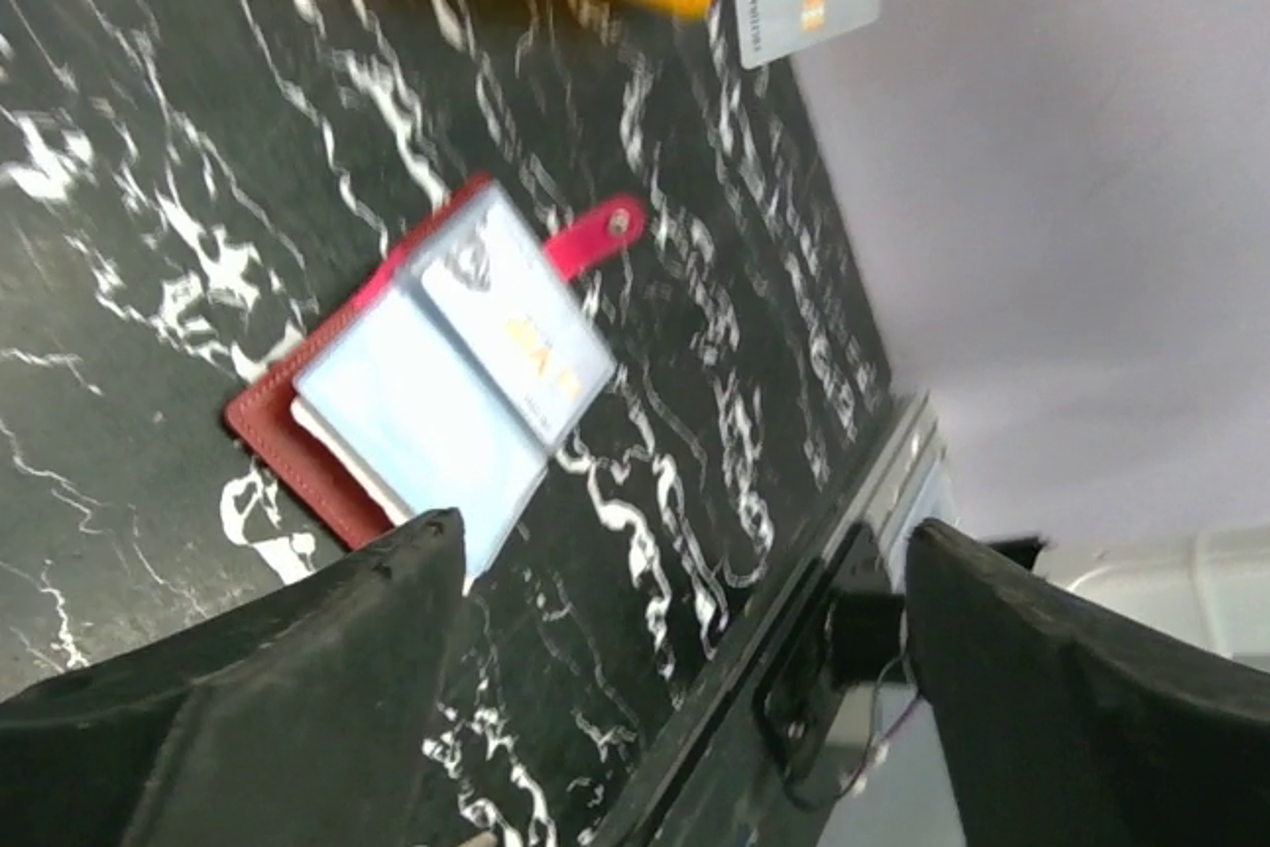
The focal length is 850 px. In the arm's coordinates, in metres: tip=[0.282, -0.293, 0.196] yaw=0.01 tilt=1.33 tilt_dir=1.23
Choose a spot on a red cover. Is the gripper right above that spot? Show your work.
Red cover: pixel (602, 232)
Spot straight below the gripper: (188, 584)
Error right in the picture ≈ 0.149 m
Error up in the picture ≈ 0.173 m
Picture right, in the arm's axes = (cos(yaw), sin(yaw)) = (cos(0.01), sin(0.01)) = (1.000, 0.010)
Picture up, in the arm's axes = (-sin(yaw), cos(yaw)) = (-0.010, 1.000)
Move = error right × picture right + error up × picture up = 0.149 × (1.000, 0.010) + 0.173 × (-0.010, 1.000) = (0.147, 0.174) m
Goal = tip + move = (0.282, -0.293) + (0.147, 0.174) = (0.429, -0.119) m
Distance to move = √(0.147² + 0.174²) = 0.228 m
Lined up (within 0.02 m)? 0.228 ≥ 0.02, so no
